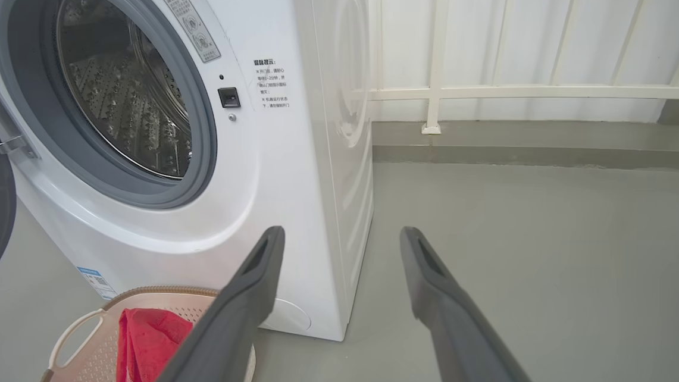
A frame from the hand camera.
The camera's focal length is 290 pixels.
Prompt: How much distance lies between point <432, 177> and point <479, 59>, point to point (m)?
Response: About 0.411 metres, straight-line.

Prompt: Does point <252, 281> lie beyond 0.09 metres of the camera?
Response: No

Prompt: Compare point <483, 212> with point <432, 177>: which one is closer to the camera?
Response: Point <483, 212>, it seems.

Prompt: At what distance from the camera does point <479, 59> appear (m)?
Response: Approximately 0.943 metres.

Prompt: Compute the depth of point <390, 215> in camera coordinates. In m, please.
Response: 0.798 metres from the camera.

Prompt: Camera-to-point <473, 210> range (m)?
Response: Depth: 0.794 metres.

